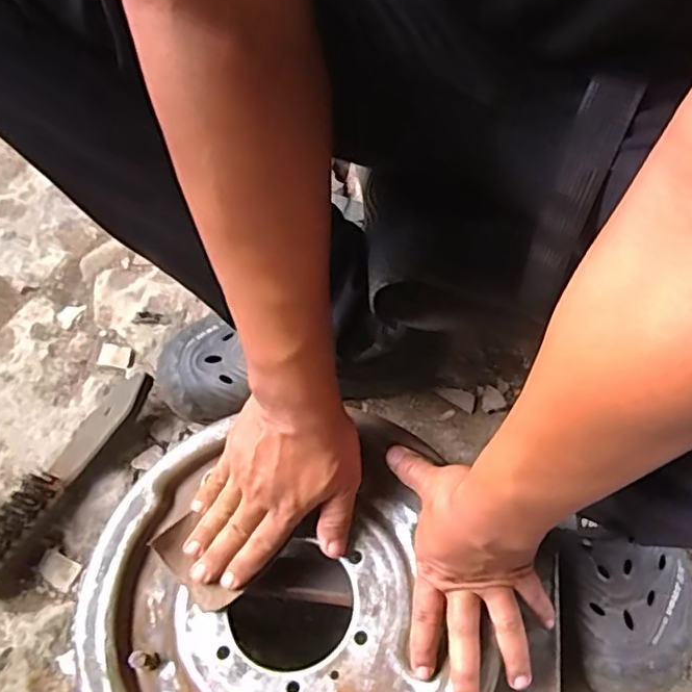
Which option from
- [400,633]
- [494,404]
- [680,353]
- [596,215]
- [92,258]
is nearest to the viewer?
[680,353]

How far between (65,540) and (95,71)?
39.6cm

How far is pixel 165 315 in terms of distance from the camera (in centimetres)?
65.7

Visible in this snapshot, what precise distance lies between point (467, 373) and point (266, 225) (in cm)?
32.5

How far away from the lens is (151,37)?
11.47 inches

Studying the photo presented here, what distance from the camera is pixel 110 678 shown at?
0.418 meters

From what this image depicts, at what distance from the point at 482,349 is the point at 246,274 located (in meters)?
0.329

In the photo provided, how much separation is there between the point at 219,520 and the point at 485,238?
273 millimetres

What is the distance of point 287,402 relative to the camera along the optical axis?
39.4cm

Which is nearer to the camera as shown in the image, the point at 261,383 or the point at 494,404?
the point at 261,383

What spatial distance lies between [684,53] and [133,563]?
452 millimetres

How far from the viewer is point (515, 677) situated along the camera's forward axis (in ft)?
1.237

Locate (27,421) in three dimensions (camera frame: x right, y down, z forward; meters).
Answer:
(-0.293, 0.078, 0.620)

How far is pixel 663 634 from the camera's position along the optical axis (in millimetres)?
407

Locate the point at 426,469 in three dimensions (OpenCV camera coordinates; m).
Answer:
(0.057, 0.088, 0.417)

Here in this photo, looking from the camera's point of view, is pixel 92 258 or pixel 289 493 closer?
pixel 289 493

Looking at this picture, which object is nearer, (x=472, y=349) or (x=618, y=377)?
(x=618, y=377)

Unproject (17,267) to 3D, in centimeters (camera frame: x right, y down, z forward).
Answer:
(-33.2, -7.1, 70.9)

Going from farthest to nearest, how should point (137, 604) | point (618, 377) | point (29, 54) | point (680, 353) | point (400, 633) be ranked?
point (137, 604), point (400, 633), point (29, 54), point (618, 377), point (680, 353)

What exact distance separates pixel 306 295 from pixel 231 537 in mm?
197

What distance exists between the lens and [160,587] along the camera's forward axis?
0.457 m

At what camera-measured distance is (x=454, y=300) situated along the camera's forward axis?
0.460 m

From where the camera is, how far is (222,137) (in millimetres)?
306
